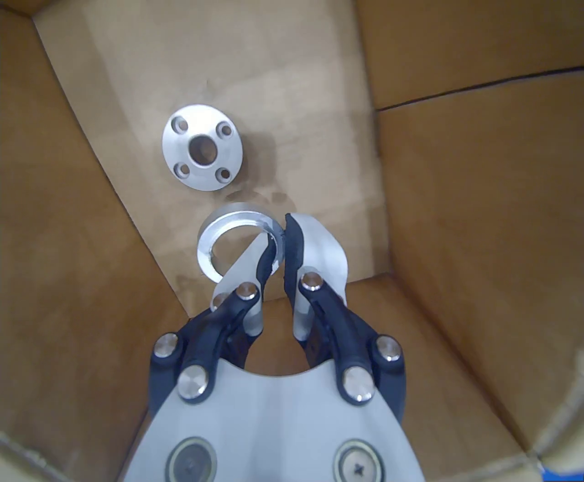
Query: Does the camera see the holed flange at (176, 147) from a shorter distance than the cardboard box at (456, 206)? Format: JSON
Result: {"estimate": false}
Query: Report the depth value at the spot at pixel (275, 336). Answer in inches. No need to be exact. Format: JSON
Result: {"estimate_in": 7}
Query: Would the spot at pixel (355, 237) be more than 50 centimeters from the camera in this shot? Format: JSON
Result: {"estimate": false}
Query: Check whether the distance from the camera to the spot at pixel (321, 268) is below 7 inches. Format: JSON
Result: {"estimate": true}
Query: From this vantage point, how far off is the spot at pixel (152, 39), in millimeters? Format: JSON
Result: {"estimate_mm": 135}
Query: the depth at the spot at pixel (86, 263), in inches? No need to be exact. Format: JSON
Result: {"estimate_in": 6}
